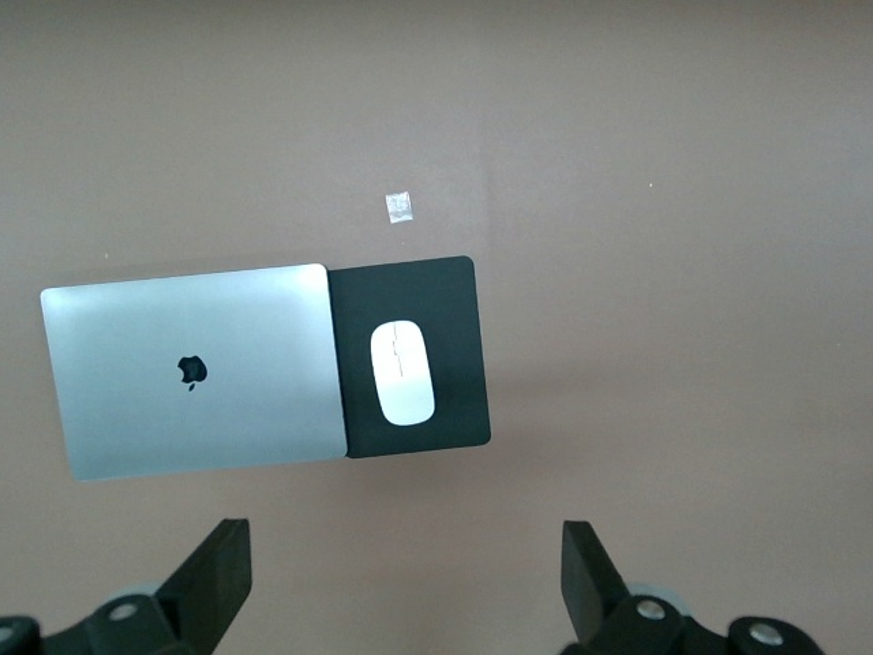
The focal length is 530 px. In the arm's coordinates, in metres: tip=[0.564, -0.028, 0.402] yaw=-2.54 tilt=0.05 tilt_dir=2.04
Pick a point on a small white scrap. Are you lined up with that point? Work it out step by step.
Small white scrap: pixel (398, 204)
Spot straight below the gripper: (433, 339)
Gap right in the image ≈ -0.033 m
Gap up in the image ≈ 0.143 m
Image right, in the arm's axes = (cos(yaw), sin(yaw)) = (cos(-2.54), sin(-2.54)) = (-0.824, -0.566)
Image up, in the arm's axes = (-sin(yaw), cos(yaw)) = (0.566, -0.824)
Move = gap right * image right + gap up * image up = -0.033 * (-0.824, -0.566) + 0.143 * (0.566, -0.824) = (0.108, -0.099) m
Target = tip + move = (0.564, -0.028) + (0.108, -0.099) = (0.672, -0.127) m
Length of the move = sqrt(0.108^2 + (-0.099)^2) = 0.147 m
Lined up (within 0.02 m)? 0.147 >= 0.02, so no
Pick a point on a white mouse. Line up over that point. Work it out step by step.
White mouse: pixel (398, 354)
Spot straight below the gripper: (433, 339)
Gap right in the image ≈ -0.037 m
Gap up in the image ≈ -0.013 m
Image right, in the arm's axes = (cos(yaw), sin(yaw)) = (cos(-2.54), sin(-2.54)) = (-0.824, -0.566)
Image up, in the arm's axes = (-sin(yaw), cos(yaw)) = (0.566, -0.824)
Move = gap right * image right + gap up * image up = -0.037 * (-0.824, -0.566) + (-0.013) * (0.566, -0.824) = (0.023, 0.032) m
Target = tip + move = (0.564, -0.028) + (0.023, 0.032) = (0.587, 0.004) m
Length of the move = sqrt(0.023^2 + 0.032^2) = 0.039 m
Lined up already (within 0.02 m)? 0.039 >= 0.02, so no
